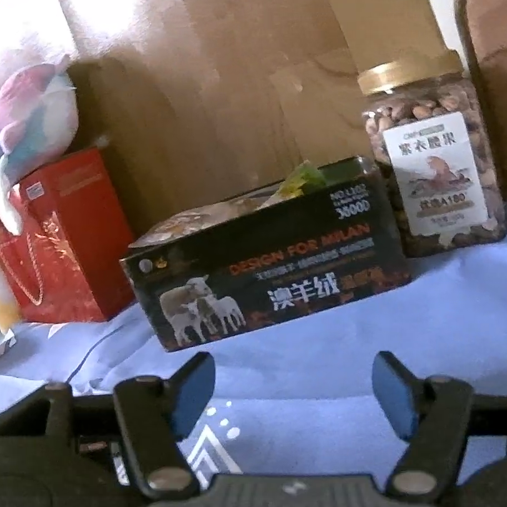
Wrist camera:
Of the two objects, the red box at x=63, y=272 and the small snack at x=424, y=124, the one with the shorter real length is the small snack.
The side of the image the black snack box at x=319, y=250 must move toward to reach the red box at x=63, y=272 is the left.
The red box at x=63, y=272 lies, in relation to the small snack, on the left side of it in the image.
The black snack box at x=319, y=250 is the target; the vertical direction the small snack needs to travel in the image is down.
